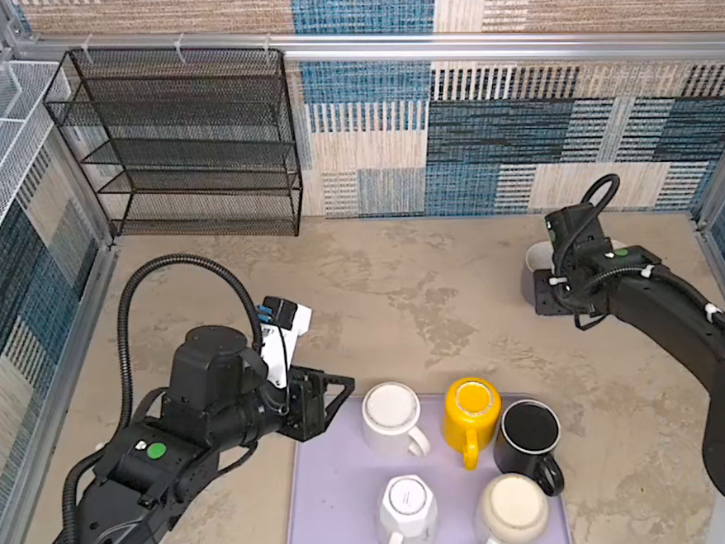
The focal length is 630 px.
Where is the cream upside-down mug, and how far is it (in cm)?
(514, 508), 78.8 cm
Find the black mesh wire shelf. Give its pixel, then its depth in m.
(171, 141), 1.126 m
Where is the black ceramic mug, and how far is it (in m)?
(529, 429), 0.848 m
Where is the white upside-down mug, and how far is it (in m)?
(390, 413), 0.886 m
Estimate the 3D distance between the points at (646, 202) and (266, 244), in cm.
76.1
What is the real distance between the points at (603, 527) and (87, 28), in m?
1.05
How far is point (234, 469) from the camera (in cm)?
66.2
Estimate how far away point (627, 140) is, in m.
1.15
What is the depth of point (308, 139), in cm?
113.2
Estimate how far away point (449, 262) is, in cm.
117.5
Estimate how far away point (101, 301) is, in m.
1.14
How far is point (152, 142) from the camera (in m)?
1.13
